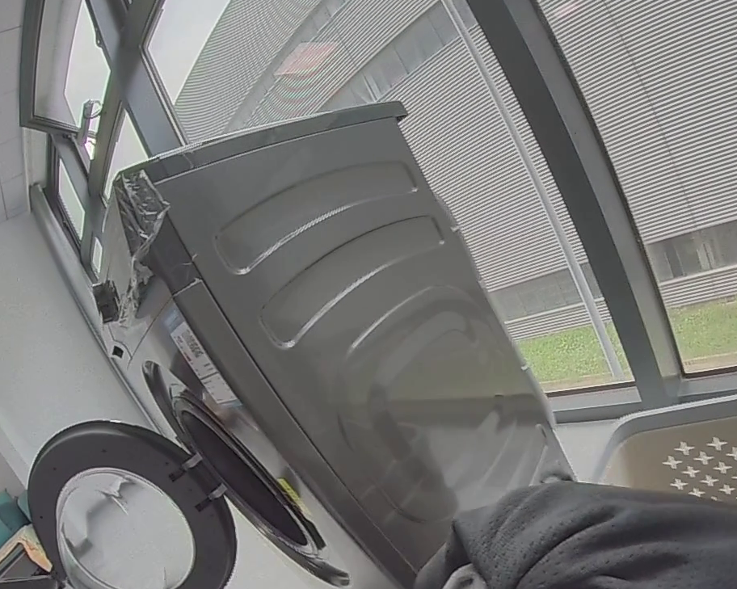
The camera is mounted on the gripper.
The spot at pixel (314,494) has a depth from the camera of 39.2 cm.
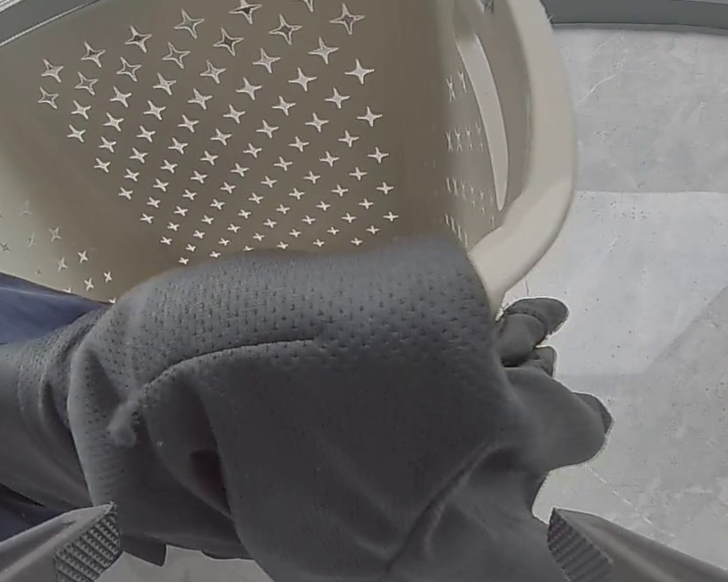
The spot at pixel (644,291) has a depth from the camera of 43.5 cm.
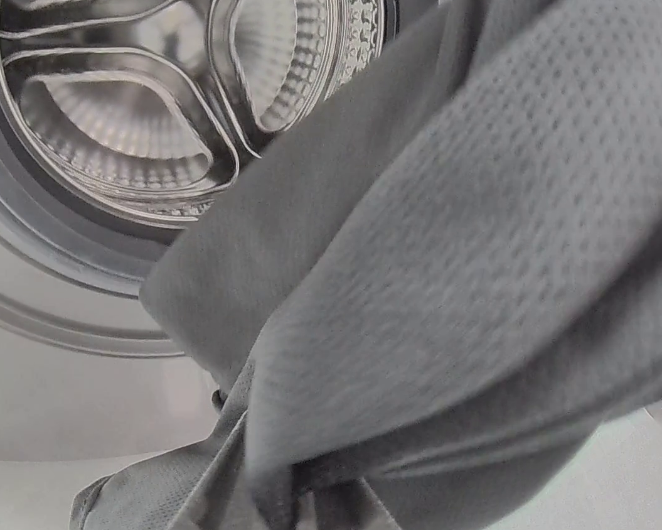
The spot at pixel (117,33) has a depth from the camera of 27.5 cm.
